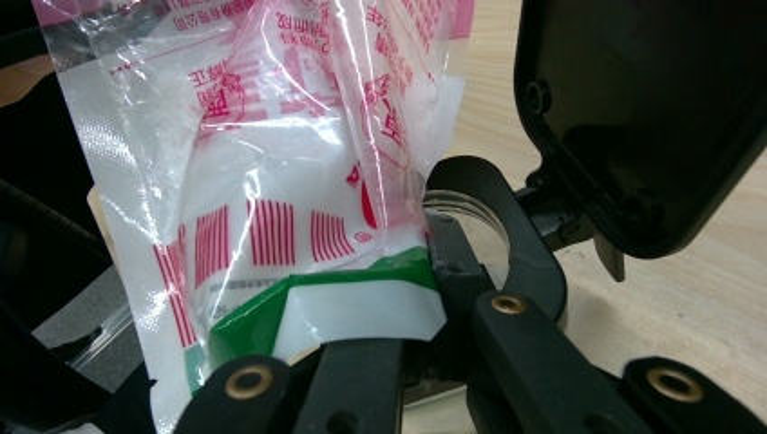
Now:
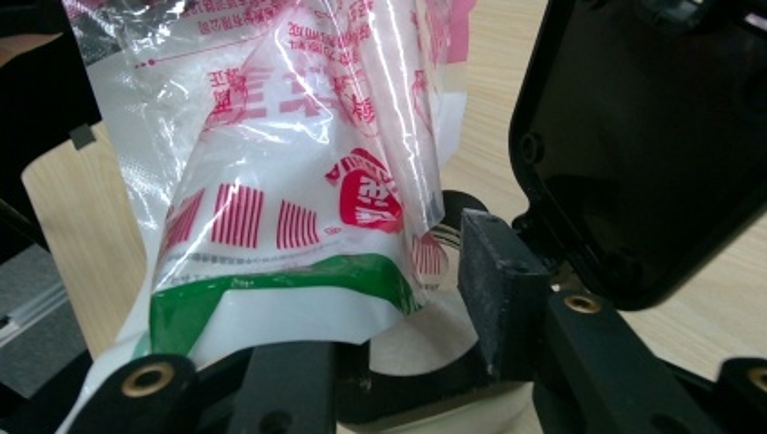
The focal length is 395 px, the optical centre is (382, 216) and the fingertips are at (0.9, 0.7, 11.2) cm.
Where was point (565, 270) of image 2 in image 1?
[585, 223]
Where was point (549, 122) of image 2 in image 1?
[553, 65]
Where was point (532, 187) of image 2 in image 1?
[543, 138]
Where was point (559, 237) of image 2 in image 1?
[576, 189]
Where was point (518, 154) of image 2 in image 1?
[525, 105]
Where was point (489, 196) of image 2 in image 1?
[500, 156]
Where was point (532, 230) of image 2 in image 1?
[548, 186]
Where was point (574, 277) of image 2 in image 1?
[594, 229]
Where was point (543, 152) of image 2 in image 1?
[550, 100]
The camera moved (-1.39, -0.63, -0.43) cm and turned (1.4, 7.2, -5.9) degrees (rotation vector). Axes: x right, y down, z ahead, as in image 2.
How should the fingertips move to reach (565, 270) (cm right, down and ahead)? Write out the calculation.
Match in image 1: (585, 223)
Lens distortion: small
With the camera's turn undone = (585, 223) rotated by (-1.4, -7.2, 5.9) degrees = (524, 249)
Parallax in x = 524 - 565 = -41 px
Pixels from centre = 524 - 382 = 142 px
Depth = (focal length * move right - pixels from centre * move ahead) / parallax = (395 * (-1.39) - 142 * (-0.43)) / (-41) = (-549.05 - (-61.06)) / (-41) = -487.99 / (-41) = 11.9 cm
Right of the camera = (x - centre x) * depth / focal length = (565 - 382) * 11.9 / 395 = 5.5 cm
Down from the camera = (y - centre y) * depth / focal length = (270 - 216) * 11.9 / 395 = 1.6 cm
Offset = (right, down, depth) - fingertips = (5.5, 1.6, 11.9) - (0.9, 0.7, 11.2) = (4.6, 0.9, 0.7) cm
Between the fingers? maybe
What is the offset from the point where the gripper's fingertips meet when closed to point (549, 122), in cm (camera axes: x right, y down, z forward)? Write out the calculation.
Match in image 1: (553, 65)
Lens distortion: small
With the camera's turn undone = (553, 65) rotated by (-1.4, -7.2, 5.9) degrees = (509, 97)
Parallax in x = 509 - 549 = -40 px
Pixels from centre = 509 - 382 = 127 px
Depth = (focal length * move right - pixels from centre * move ahead) / parallax = (395 * (-1.39) - 127 * (-0.43)) / (-40) = (-549.05 - (-54.61)) / (-40) = -494.44 / (-40) = 12.4 cm
Right of the camera = (x - centre x) * depth / focal length = (549 - 382) * 12.4 / 395 = 5.2 cm
Down from the camera = (y - centre y) * depth / focal length = (122 - 216) * 12.4 / 395 = -3.0 cm
Offset = (right, down, depth) - fingertips = (5.2, -3.0, 12.4) - (0.9, 0.7, 11.2) = (4.3, -3.7, 1.2) cm
Between the fingers? no
